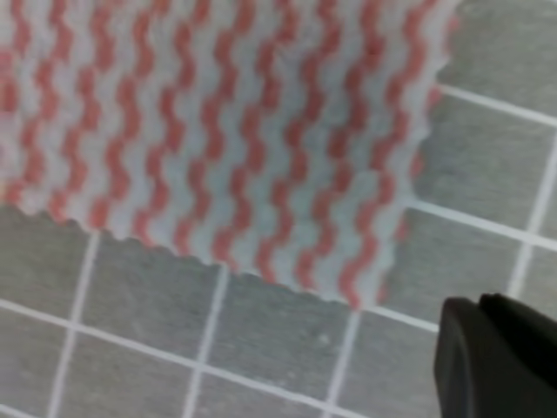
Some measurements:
(1) Tell me the distance from the camera to the point at (185, 387). Answer in centimetres. A rough figure will do.
Solution: 20 cm
(2) Now find how far the point at (543, 211) is from the point at (275, 198). Answer in centimetres. A rough figure will do.
Solution: 9 cm
(3) Give me the depth of the point at (543, 211). Answer in centimetres. A rough figure will do.
Solution: 18 cm
(4) how far away is the point at (177, 182) from the camera in this shot
Answer in centimetres. A rough figure will do.
Solution: 19 cm
(5) Taking depth into account, what's the distance between the point at (326, 210) and the point at (454, 216), in centimetres? A rough figure will do.
Solution: 4 cm
(6) Report the depth value at the point at (366, 179). Answer in centimetres. A rough figure will do.
Solution: 19 cm
(7) Is the point at (326, 210) less than 8 cm away from where the picture was taken?
Solution: no
(8) Estimate the real-world distance between the point at (185, 387) and the point at (366, 179). Answer in centimetres. A rough figure will do.
Solution: 10 cm
